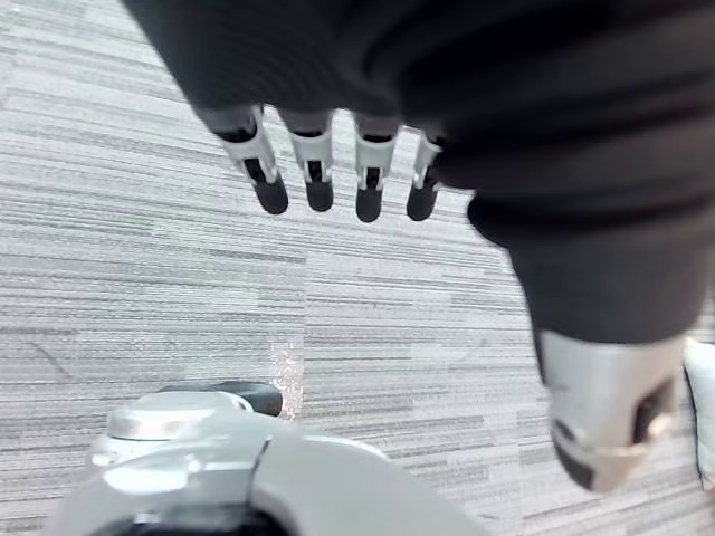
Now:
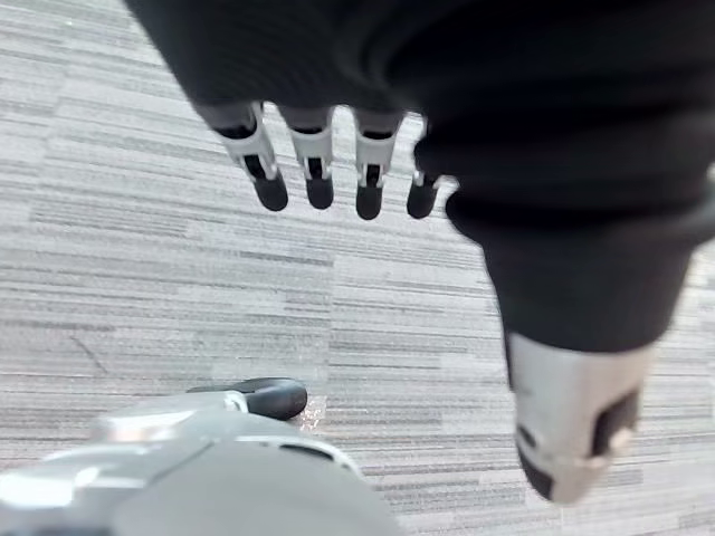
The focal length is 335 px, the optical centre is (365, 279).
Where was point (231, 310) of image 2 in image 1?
[203, 310]
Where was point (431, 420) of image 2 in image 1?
[403, 407]
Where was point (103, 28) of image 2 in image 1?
[55, 16]
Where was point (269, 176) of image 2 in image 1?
[270, 180]
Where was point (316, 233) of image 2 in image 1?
[288, 231]
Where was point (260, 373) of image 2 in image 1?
[235, 371]
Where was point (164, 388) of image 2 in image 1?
[134, 390]
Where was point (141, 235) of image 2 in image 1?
[103, 233]
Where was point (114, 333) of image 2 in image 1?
[77, 336]
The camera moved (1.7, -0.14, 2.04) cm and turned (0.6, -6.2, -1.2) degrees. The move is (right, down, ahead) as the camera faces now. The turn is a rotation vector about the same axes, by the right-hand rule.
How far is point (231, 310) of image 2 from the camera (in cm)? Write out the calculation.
Match in image 1: (203, 310)
Lens distortion: small
Without the rotation = (203, 310) rotated by (-0.6, 6.2, 1.2) degrees = (245, 309)
Disparity in x = 245 - 231 = 14 px
Pixels from centre = 245 - 365 = -120 px
Depth = (focal length * move right - pixels from centre * move ahead) / disparity = (335 * 1.7 - (-120) * 2.04) / 14 = (569.5 - (-244.8)) / 14 = 814.3 / 14 = 58.2 cm
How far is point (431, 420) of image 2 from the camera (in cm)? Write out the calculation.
Match in image 1: (403, 407)
Lens distortion: small
Without the rotation = (403, 407) rotated by (-0.6, 6.2, 1.2) degrees = (438, 415)
Disparity in x = 438 - 431 = 7 px, too small to triangulate
Estimated depth ≈ 61.4 cm
